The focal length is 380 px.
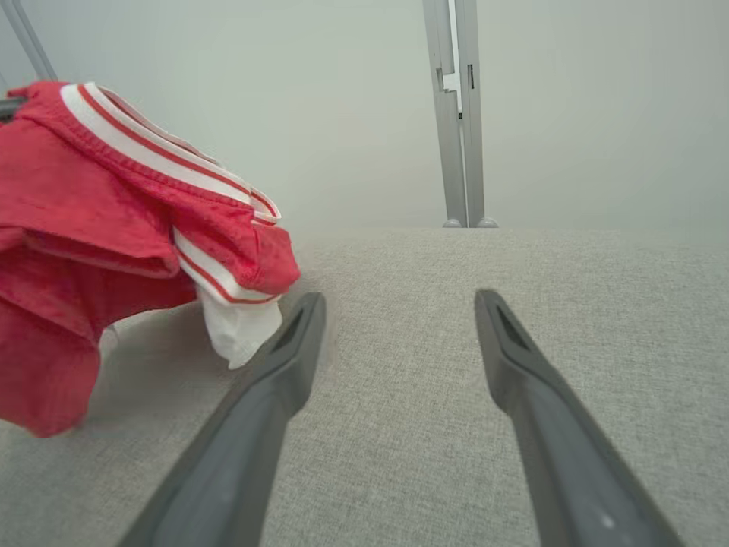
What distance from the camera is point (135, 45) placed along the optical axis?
819 millimetres

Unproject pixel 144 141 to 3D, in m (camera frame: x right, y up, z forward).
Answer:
(-0.112, 0.067, 0.195)

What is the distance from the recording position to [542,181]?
2.035 feet

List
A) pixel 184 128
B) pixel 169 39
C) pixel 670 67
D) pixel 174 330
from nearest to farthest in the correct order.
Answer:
pixel 174 330 < pixel 670 67 < pixel 169 39 < pixel 184 128

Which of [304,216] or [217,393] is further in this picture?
[304,216]

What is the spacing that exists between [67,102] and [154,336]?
0.692 feet

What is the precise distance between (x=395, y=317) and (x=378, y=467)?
114 mm

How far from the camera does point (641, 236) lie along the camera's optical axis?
320mm

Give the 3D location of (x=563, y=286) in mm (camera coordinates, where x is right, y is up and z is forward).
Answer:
(147, -10, 270)

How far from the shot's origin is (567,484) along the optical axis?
0.196 feet

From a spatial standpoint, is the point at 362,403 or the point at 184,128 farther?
the point at 184,128

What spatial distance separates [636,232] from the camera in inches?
13.01

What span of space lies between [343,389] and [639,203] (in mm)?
592

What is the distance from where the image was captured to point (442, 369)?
228 millimetres

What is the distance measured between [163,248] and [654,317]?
0.288 m

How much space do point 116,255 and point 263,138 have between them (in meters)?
0.709

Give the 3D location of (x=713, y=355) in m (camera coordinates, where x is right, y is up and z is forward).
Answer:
(0.193, -0.046, 0.193)

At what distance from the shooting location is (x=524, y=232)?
1.213ft

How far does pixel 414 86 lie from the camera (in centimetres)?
62.8

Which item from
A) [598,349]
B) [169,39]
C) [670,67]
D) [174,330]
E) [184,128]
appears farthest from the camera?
[184,128]

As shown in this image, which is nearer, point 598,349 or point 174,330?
point 598,349

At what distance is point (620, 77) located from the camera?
498 mm

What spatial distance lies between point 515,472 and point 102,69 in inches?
45.29
